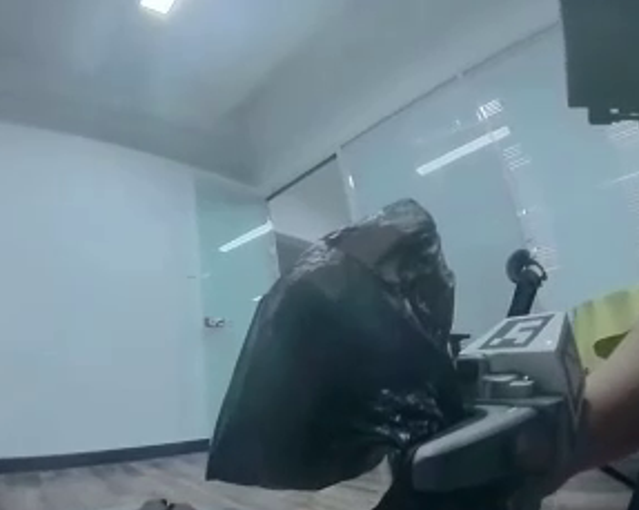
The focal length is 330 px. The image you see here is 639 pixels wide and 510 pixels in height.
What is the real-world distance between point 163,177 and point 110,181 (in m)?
0.515

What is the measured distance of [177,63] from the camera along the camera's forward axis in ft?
9.275

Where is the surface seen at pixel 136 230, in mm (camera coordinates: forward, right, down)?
(2367, -1353, -245)

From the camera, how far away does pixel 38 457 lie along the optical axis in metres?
1.249

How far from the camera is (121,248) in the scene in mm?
2209

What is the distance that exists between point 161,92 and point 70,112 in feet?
3.108

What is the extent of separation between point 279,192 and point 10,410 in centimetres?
307.5

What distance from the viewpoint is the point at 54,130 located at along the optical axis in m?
2.126

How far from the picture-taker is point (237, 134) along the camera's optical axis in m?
3.785

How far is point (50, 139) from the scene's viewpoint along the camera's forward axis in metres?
2.065

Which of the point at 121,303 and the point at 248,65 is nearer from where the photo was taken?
the point at 121,303

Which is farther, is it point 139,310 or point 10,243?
point 139,310

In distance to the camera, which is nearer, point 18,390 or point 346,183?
point 18,390

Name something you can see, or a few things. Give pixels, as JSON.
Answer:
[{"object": "bag", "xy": [332, 359]}]

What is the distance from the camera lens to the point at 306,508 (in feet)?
3.889

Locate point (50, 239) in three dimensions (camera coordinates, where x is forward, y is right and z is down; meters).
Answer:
(1.801, -1.746, -0.205)

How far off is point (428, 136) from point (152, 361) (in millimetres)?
2594

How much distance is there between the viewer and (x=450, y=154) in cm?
256.7
